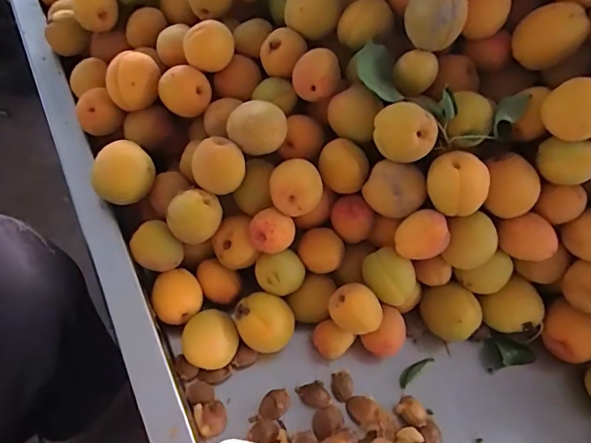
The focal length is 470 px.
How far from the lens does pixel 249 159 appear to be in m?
0.35

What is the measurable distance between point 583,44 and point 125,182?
0.33 metres

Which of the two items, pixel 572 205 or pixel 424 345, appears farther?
pixel 424 345

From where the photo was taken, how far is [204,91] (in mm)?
353

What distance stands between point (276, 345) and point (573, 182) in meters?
0.23

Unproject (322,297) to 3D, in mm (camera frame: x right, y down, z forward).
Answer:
(20, 58, 360)

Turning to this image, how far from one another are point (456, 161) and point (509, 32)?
0.11 metres

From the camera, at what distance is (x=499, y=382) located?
39.3cm

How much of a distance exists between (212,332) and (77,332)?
9.2cm

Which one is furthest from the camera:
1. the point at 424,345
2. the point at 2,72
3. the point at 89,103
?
the point at 2,72

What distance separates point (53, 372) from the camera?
0.995 feet

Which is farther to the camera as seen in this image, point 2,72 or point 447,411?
point 2,72

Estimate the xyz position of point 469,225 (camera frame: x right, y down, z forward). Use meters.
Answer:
(0.119, 0.003, 0.335)

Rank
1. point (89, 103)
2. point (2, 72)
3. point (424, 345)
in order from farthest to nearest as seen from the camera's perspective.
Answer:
point (2, 72) → point (424, 345) → point (89, 103)

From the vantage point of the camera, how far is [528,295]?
14.69 inches

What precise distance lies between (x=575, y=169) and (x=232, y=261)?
9.48 inches

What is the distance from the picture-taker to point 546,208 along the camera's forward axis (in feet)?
1.15

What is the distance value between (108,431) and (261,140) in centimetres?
23.5

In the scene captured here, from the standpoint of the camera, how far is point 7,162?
85.2 cm

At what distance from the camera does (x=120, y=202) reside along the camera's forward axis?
33.5cm

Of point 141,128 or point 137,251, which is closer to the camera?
point 137,251

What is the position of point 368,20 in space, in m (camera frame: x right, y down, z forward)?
(0.051, -0.143, 0.340)

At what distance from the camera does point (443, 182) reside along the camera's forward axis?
0.32m
